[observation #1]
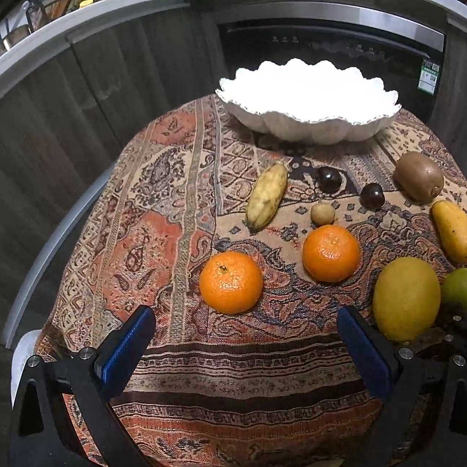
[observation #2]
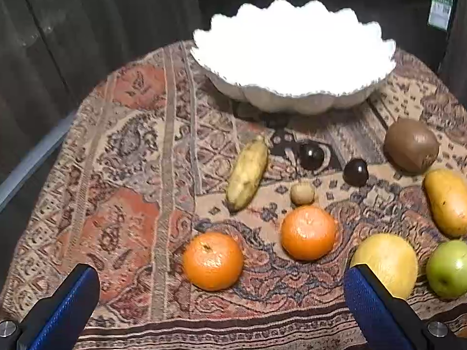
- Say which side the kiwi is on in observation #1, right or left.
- Right
